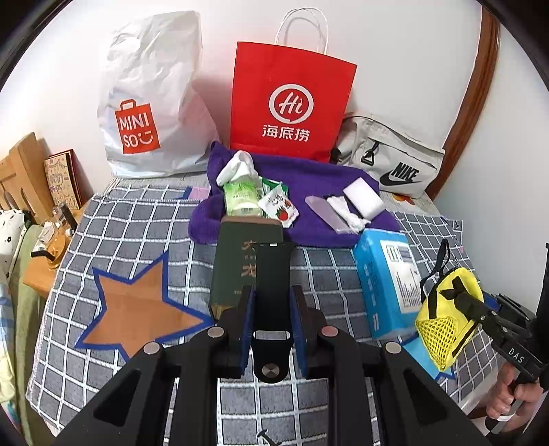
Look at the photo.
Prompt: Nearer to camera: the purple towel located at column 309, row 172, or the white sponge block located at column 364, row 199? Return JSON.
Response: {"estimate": "white sponge block"}

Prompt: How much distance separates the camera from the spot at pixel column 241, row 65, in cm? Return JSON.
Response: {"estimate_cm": 27.6}

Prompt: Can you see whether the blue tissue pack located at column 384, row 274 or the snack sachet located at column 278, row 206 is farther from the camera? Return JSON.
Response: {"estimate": "snack sachet"}

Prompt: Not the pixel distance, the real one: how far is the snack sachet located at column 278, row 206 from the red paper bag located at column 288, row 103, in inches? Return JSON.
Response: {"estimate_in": 8.1}

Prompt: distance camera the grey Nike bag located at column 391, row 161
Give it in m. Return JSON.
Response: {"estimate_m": 0.420}

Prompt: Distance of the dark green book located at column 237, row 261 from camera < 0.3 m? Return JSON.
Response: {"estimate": true}

